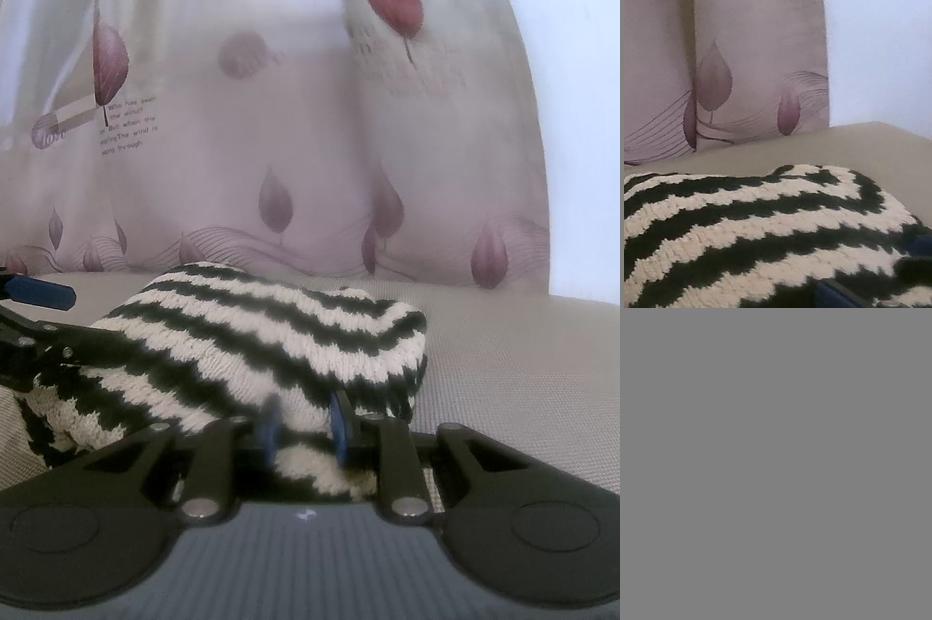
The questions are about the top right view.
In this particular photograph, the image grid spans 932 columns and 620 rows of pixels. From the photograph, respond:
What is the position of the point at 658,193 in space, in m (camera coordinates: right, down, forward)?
(-0.076, 0.025, 0.217)

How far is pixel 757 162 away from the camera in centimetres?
42.9

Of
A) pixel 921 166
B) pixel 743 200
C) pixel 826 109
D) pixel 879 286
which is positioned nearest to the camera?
pixel 879 286

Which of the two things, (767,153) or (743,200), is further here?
(767,153)

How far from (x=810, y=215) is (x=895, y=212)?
0.248ft

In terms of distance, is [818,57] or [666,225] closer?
[666,225]

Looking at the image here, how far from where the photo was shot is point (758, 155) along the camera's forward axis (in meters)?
0.454

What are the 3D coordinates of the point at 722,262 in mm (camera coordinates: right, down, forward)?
(-26, 53, 169)

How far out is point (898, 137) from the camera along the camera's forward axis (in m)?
0.549

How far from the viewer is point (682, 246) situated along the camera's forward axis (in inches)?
6.99

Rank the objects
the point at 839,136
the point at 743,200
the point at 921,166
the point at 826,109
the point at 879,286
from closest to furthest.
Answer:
the point at 879,286 → the point at 743,200 → the point at 921,166 → the point at 839,136 → the point at 826,109

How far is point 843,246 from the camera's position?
0.654ft

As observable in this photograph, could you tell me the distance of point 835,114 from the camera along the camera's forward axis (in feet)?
2.147

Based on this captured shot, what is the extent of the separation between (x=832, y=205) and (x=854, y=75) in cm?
46.8

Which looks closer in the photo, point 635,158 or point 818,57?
point 635,158

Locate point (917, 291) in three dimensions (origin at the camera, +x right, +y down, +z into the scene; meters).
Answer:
(0.082, 0.073, 0.180)

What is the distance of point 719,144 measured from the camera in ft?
1.706

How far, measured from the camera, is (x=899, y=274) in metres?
0.195

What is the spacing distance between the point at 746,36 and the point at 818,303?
42.5 cm

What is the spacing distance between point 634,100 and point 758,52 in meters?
0.193

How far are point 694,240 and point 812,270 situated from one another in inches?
2.54

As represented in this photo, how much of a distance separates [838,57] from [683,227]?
509 millimetres

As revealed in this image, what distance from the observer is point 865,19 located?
2.075ft
